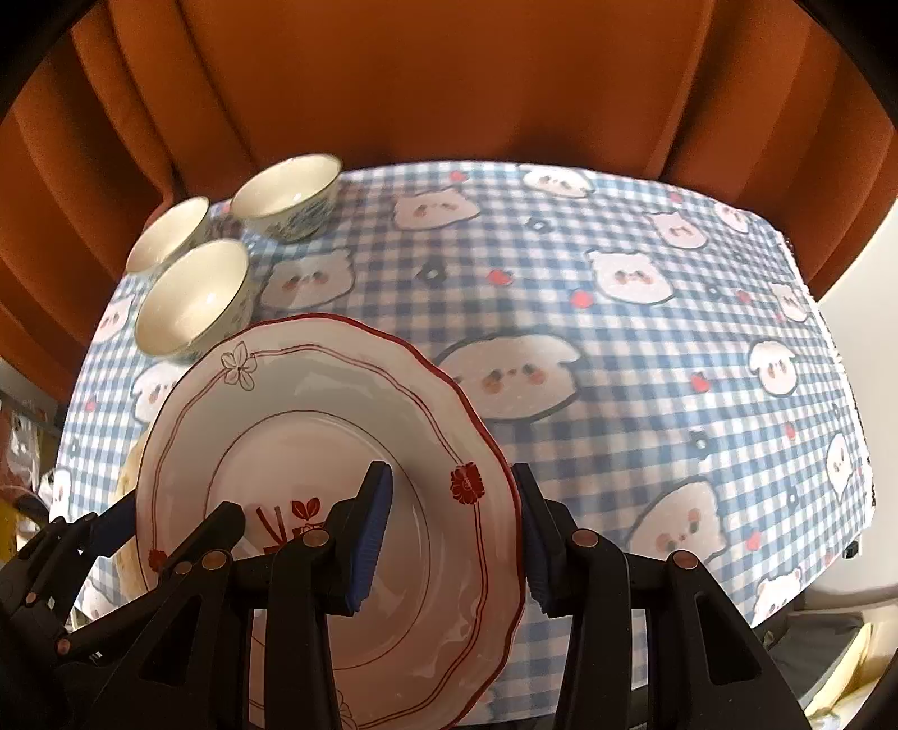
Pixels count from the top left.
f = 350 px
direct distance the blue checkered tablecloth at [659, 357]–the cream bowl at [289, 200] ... 42.6 centimetres
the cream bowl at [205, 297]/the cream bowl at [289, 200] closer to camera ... the cream bowl at [205, 297]
